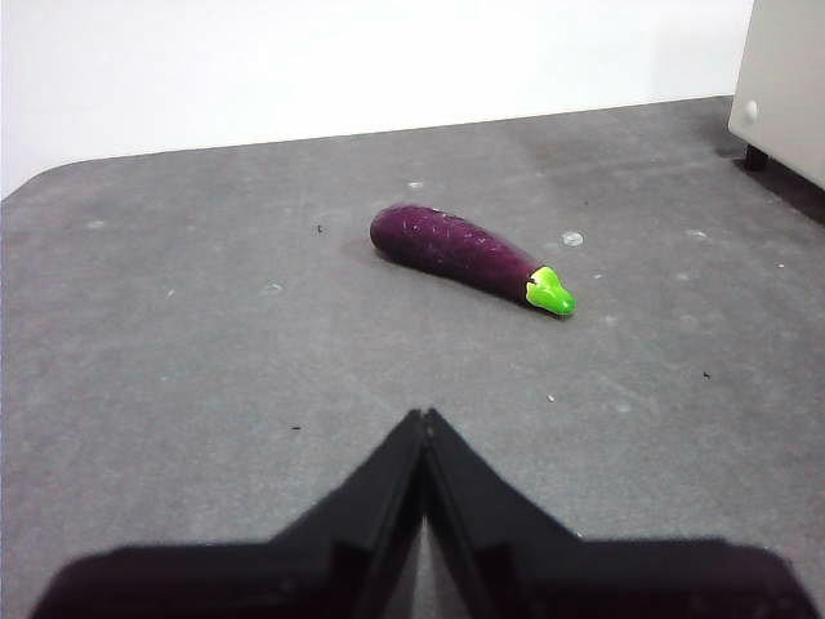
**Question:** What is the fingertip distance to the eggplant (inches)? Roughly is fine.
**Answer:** Roughly 11 inches.

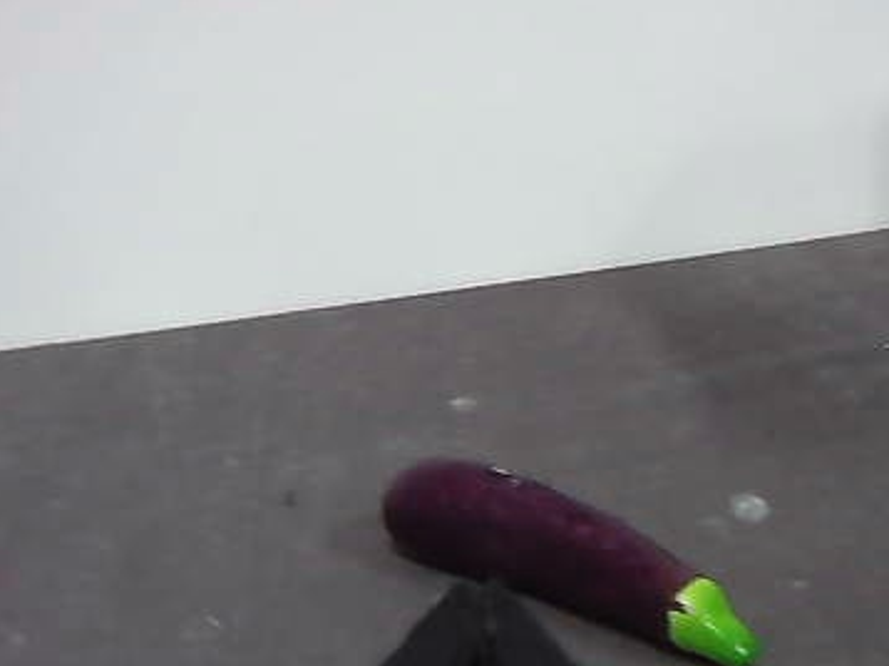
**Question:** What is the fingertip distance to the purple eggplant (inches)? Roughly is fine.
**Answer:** Roughly 12 inches.

